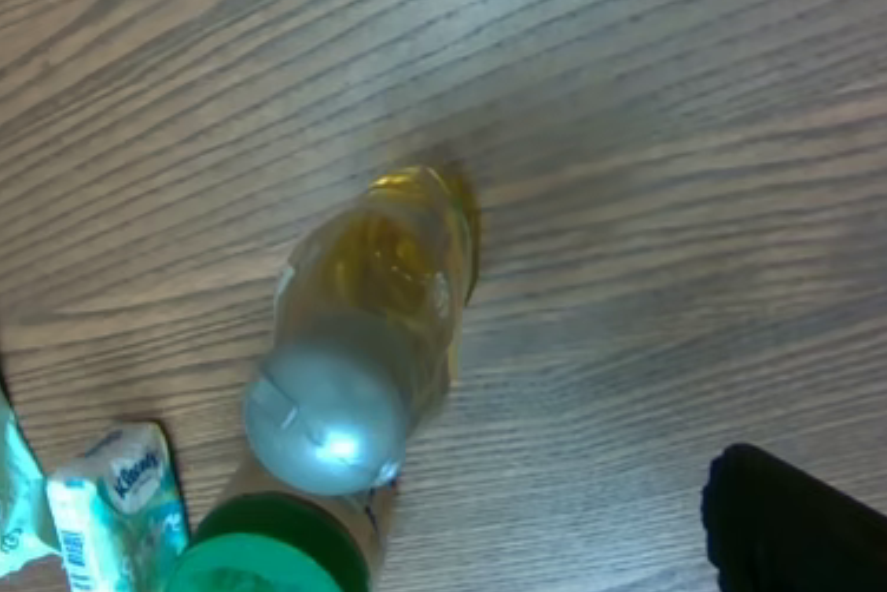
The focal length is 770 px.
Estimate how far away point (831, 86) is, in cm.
25.8
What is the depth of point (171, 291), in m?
0.322
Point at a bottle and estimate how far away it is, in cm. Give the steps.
Pixel: (279, 567)
Opposite edges: (194, 539), (377, 573)
Size in pixels = √((377 - 194)² + (573 - 539)²) = 186 px
Actual size ≈ 6.1 cm
Distance = focal length × actual size / size in pixels = 770 × 6.1 / 186 = 25.3 cm
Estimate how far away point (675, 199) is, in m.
0.274
